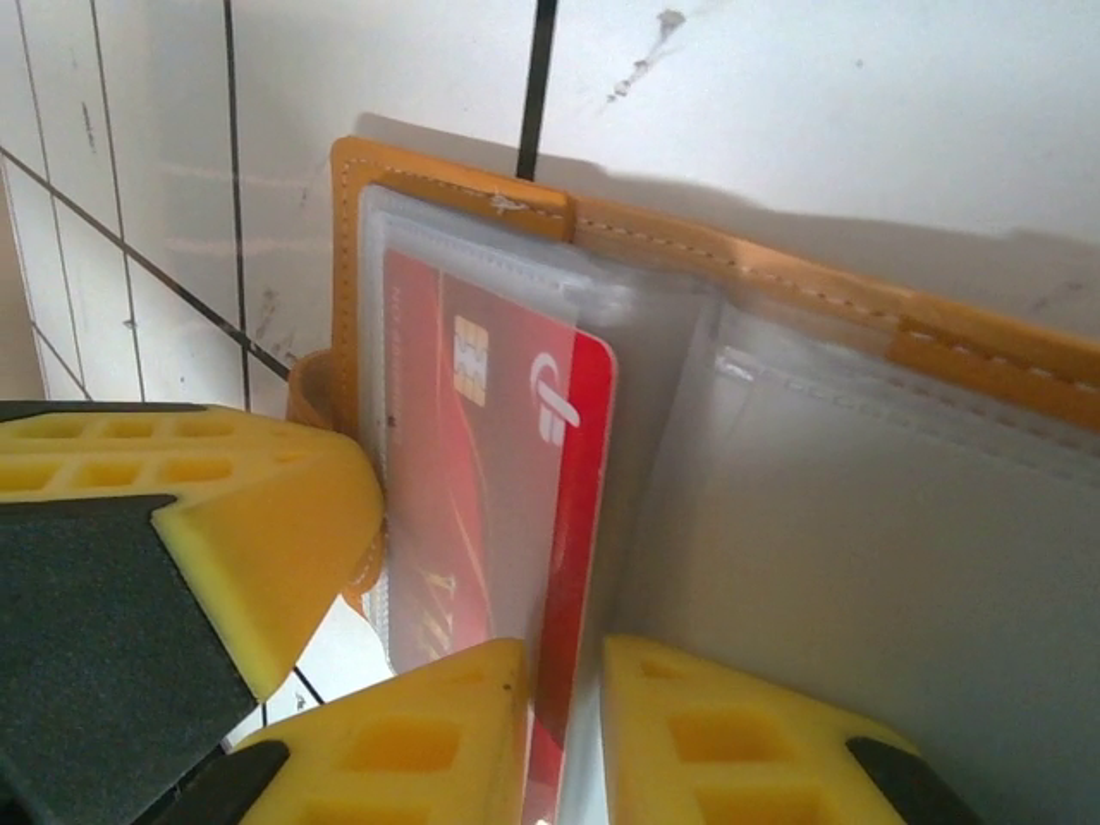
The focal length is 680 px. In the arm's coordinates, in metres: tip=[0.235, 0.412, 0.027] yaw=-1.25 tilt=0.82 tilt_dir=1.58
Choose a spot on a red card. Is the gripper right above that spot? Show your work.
Red card: pixel (499, 499)
Where the gripper would land: (564, 670)
Offset right in the image ~ -0.011 m
Offset up in the image ~ 0.023 m
Image right, in the arm's axes = (cos(yaw), sin(yaw)) = (cos(-1.25), sin(-1.25)) = (0.315, -0.949)
Image up, in the arm's axes = (-sin(yaw), cos(yaw)) = (0.949, 0.315)
Move = offset right * image right + offset up * image up = -0.011 * (0.315, -0.949) + 0.023 * (0.949, 0.315) = (0.018, 0.018) m
Target = tip + move = (0.235, 0.412) + (0.018, 0.018) = (0.253, 0.430) m
Distance to move = sqrt(0.018**2 + 0.018**2) = 0.025 m
Lined up (within 0.02 m)? 0.025 >= 0.02, so no
